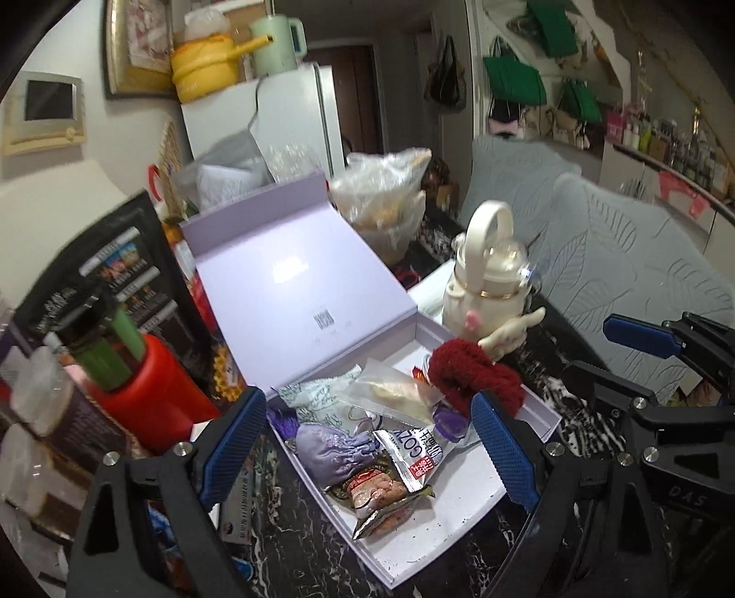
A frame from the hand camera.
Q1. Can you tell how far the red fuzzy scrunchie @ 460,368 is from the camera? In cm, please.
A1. 25.2 centimeters

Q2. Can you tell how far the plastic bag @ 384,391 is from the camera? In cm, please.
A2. 26.1 centimeters

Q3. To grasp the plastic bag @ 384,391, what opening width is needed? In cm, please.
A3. 4.6 centimeters

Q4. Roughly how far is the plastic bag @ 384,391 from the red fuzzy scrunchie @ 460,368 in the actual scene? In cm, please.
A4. 7.5 centimeters

